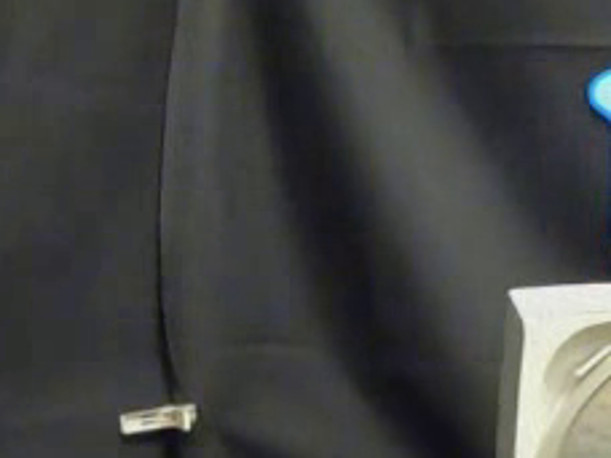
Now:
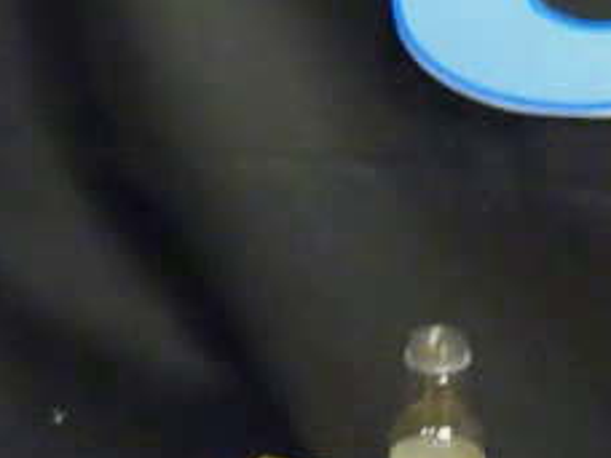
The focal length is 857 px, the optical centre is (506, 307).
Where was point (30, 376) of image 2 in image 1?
out of view
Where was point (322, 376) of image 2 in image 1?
out of view
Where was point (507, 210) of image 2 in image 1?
out of view
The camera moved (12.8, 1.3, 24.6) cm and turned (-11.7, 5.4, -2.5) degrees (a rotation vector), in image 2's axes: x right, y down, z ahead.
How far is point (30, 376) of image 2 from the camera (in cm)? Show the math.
Match in image 1: out of view, so can't triangulate
Depth by eye ~ 76.7 cm
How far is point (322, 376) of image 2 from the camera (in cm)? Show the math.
Match in image 1: out of view, so can't triangulate
Depth by eye ~ 70.1 cm
